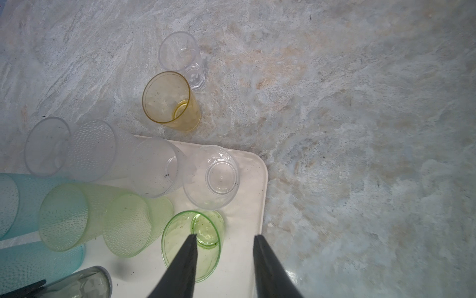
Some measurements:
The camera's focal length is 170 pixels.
**Question:** Which border of the image, left or right, is farther from the frosted tumbler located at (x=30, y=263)?
Options: left | right
**Answer:** right

**Question:** Sideways bump of the frosted tumbler with the gripper: trailing edge is left or right, camera view?
Options: right | left
**Answer:** right

